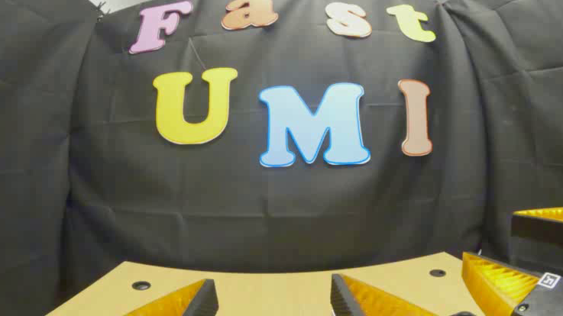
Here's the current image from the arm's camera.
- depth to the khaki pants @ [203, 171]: khaki pants not found
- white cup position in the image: no white cup in view
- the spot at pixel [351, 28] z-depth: 96.0 cm
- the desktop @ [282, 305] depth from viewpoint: 54.9 cm
